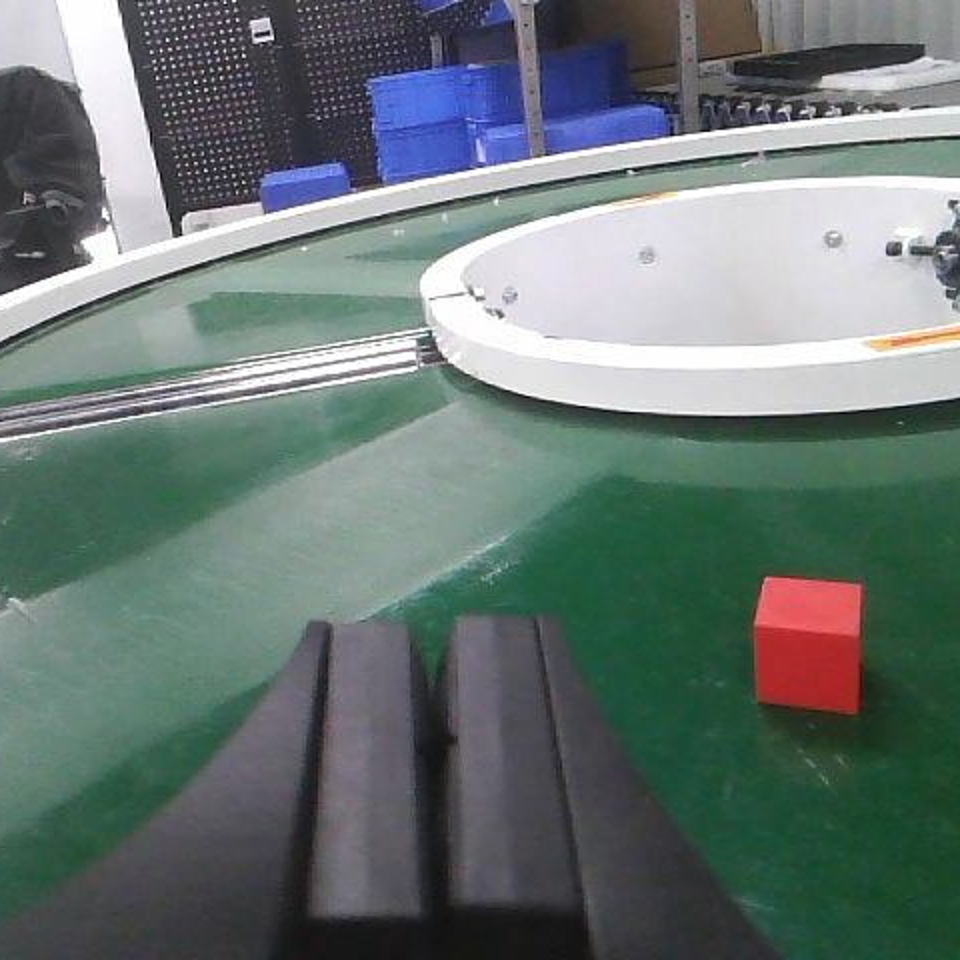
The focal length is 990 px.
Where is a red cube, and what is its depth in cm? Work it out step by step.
Pixel: (807, 619)
Endpoints: (807, 706), (809, 580)
Size in pixels = sqrt((809 - 807)^2 + (706 - 580)^2) = 126 px
Physical size ≈ 4.7 cm
Depth = focal length * physical size / size in pixels = 990 * 4.7 / 126 = 36.9 cm
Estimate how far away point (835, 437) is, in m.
0.579
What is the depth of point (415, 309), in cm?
101.7
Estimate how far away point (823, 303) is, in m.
1.125
